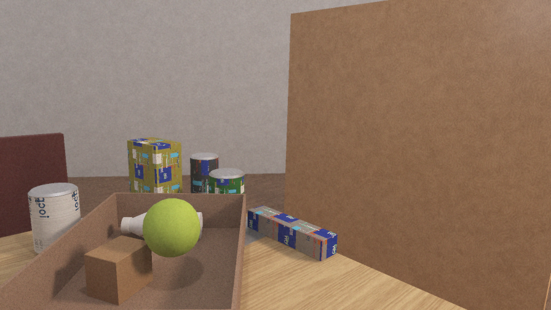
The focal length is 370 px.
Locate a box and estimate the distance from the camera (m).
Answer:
(155, 165), 0.738 m

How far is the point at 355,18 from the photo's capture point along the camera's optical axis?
3.168 ft

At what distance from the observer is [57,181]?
227.4 cm

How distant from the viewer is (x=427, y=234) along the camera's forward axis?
898 mm

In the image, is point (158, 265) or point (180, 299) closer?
point (180, 299)

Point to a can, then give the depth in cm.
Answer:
(52, 212), 60.3 cm

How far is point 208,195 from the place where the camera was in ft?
2.399

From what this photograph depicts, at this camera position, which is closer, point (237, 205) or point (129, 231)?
point (129, 231)

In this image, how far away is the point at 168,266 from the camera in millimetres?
592

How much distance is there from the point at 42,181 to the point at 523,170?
7.932 ft

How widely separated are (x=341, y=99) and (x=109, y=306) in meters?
0.766

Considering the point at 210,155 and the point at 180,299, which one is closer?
the point at 180,299

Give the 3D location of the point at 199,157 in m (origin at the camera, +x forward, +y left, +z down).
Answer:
(0.844, 0.175, 0.005)

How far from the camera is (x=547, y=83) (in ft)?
2.266

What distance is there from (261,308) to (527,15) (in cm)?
71.9

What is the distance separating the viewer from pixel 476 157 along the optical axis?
79.5 centimetres

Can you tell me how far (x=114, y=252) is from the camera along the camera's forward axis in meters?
0.502

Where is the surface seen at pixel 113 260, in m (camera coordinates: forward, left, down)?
(0.481, 0.212, 0.138)

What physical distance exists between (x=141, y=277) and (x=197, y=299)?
0.089 metres
